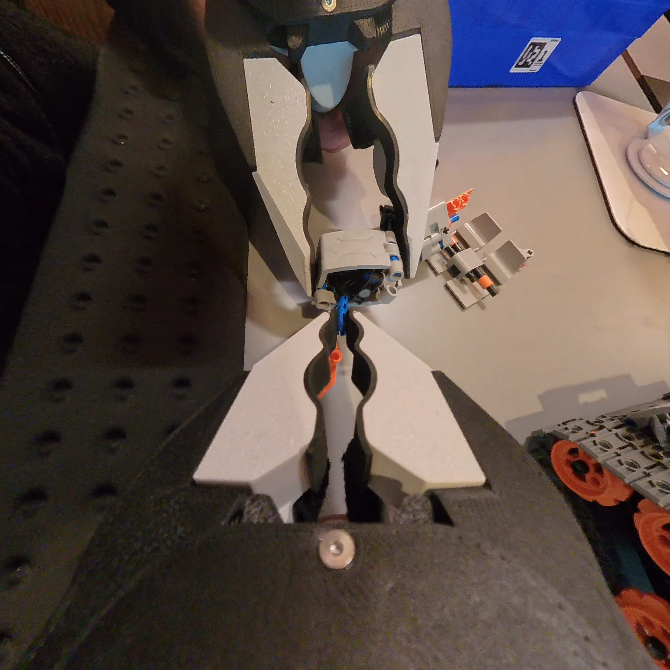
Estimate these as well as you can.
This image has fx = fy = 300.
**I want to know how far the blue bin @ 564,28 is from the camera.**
Its depth is about 0.288m.

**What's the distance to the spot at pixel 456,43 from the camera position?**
Roughly 0.268m from the viewpoint.

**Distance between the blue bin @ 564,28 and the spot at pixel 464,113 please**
Looks like 0.114m.

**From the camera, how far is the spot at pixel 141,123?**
0.190m or so.

